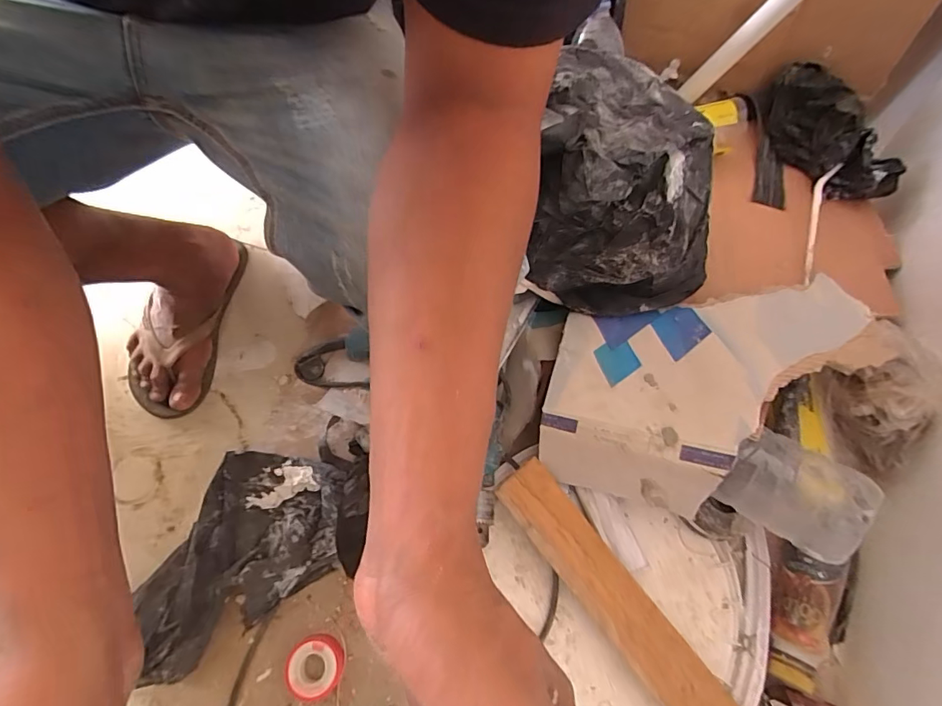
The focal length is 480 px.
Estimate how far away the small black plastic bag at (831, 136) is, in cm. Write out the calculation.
Opposite edges: (786, 65), (876, 199)
True size ≈ 20.5 cm
Apparent size = sqrt((876 - 786)^2 + (199 - 65)^2) = 161 px
Distance = focal length * true size / apparent size = 480 * 20.5 / 161 = 61.1 cm
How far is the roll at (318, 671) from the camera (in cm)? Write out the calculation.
Opposite edges: (314, 634), (314, 701)
True size ≈ 6.8 cm
Apparent size = 701 - 634 = 67 px
Distance = focal length * true size / apparent size = 480 * 6.8 / 67 = 48.7 cm
